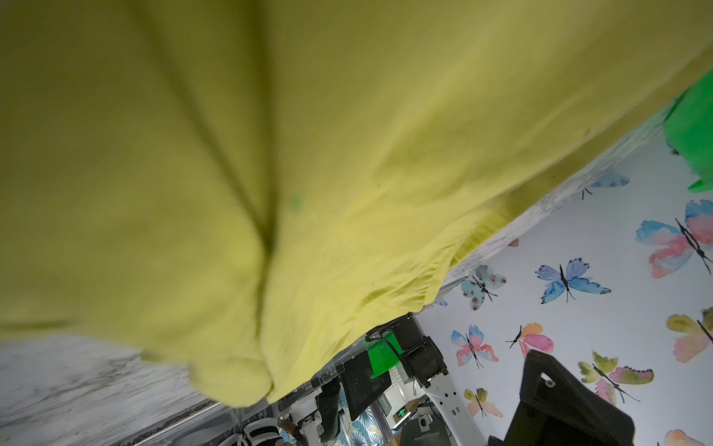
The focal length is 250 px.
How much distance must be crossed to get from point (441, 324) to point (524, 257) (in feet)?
1.229

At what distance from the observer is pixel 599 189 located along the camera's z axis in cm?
67.9

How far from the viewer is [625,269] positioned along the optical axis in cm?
64.2

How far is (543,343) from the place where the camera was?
75.1cm

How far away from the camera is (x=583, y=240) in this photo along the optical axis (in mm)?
692

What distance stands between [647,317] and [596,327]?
0.105 m

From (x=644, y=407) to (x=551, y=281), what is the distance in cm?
31.7

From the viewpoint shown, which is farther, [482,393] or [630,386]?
[482,393]

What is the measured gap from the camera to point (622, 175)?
0.648 m

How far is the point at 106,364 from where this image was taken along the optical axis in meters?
0.086

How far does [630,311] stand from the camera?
0.634 m

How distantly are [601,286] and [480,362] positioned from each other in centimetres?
42.2

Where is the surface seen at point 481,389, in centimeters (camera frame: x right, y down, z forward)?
(43.1, 54.8, 87.0)

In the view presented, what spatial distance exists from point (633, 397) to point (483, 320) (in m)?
0.362

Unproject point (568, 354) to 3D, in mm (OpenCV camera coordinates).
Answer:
(602, 356, 714)

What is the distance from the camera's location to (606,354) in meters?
0.660

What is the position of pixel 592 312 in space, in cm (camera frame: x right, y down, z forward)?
(64.0, 23.1, 68.0)

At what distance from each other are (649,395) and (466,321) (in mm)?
435

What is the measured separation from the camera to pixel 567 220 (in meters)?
0.712
